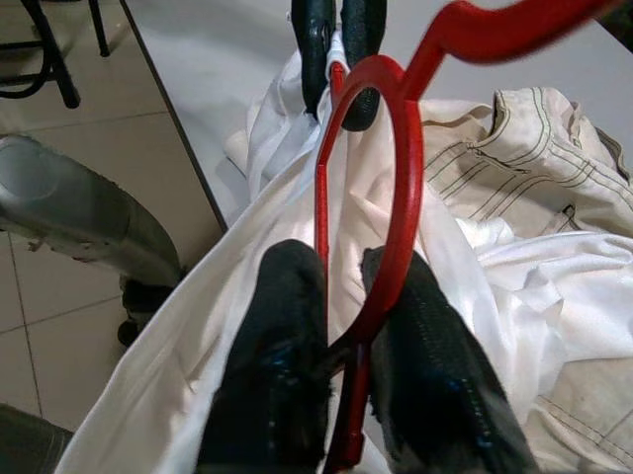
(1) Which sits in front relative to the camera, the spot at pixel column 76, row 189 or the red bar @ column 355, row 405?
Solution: red bar @ column 355, row 405
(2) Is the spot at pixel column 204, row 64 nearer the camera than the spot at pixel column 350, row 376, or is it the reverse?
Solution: spot at pixel column 350, row 376
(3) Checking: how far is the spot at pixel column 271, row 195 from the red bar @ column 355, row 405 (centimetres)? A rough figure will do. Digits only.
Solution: 10
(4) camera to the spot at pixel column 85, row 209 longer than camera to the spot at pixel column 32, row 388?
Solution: no
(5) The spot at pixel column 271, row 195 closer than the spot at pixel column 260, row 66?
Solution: yes
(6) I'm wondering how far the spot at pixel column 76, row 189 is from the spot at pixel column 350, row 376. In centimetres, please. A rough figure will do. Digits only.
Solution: 42
